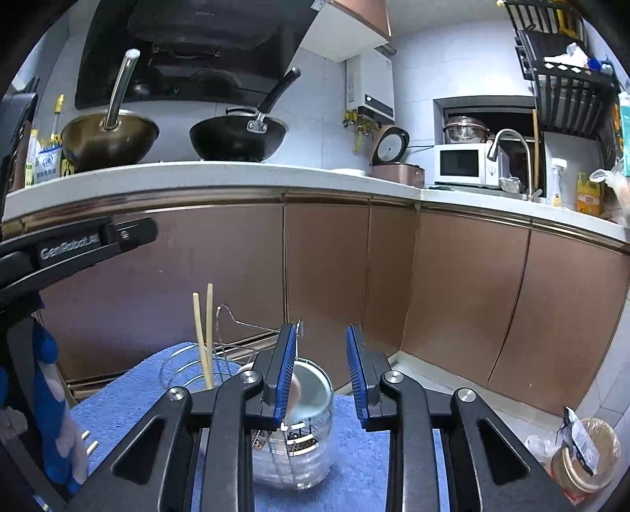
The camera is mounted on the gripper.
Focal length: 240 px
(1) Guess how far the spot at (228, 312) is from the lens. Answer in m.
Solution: about 0.470 m
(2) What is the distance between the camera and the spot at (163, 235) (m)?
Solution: about 0.352 m
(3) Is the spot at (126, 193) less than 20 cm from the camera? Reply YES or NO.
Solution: NO
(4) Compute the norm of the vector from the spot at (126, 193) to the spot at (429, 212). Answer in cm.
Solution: about 91.8 cm
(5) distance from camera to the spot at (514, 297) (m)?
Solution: about 0.615 m
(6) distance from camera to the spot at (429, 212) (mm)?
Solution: about 840 mm
